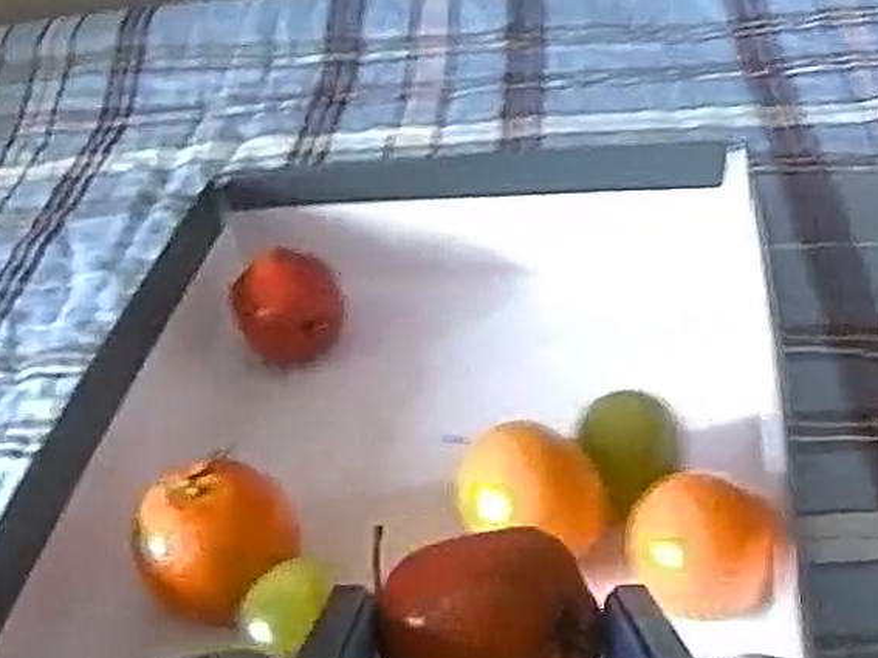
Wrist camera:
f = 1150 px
**Question:** If this photo were flipped top to bottom, would the red fruit at pixel column 288, row 299 appear to the right or left of the green fruit at pixel column 632, row 438?
**Answer:** left

**Question:** If you rotated this photo by 180 degrees, would the red fruit at pixel column 288, row 299 be the higher of the two, compared with the green fruit at pixel column 632, row 438?
**Answer:** no

**Question:** Which is horizontally closer to the left edge of the image, the red fruit at pixel column 288, row 299 or the green fruit at pixel column 632, row 438?
**Answer:** the red fruit

